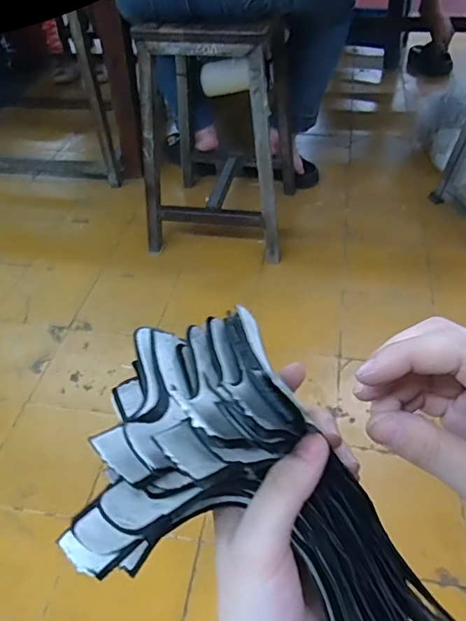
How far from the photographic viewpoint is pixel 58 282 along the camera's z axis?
46.45 inches

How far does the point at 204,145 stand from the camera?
1334 mm

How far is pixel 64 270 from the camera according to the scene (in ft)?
3.97

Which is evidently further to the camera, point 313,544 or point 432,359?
point 313,544

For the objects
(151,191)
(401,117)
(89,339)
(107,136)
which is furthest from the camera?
(401,117)

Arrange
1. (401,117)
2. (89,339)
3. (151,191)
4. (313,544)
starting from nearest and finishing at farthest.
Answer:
(313,544) < (89,339) < (151,191) < (401,117)

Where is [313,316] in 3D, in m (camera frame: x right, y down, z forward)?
(0.178, 0.013, 1.083)

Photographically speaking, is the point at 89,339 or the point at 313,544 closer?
the point at 313,544

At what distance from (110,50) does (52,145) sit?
1.847ft

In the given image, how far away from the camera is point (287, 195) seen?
4.600 ft

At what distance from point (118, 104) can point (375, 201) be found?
75.4cm

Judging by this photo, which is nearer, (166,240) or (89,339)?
(89,339)

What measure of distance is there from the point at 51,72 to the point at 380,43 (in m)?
1.36

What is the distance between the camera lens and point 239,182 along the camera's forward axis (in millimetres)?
1444

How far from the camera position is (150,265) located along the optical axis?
1.20 meters

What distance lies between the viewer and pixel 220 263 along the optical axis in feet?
3.91

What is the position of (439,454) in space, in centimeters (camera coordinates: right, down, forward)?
(8.1, 5.6, 19.3)

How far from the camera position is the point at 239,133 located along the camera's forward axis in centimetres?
137.3

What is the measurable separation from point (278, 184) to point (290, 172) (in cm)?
4.6

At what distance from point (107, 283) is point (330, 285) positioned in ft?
1.73

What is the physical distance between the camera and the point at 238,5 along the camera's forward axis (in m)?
0.88

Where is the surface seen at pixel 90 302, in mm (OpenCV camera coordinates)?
(-328, -19, 1132)

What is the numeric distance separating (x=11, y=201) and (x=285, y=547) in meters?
1.45
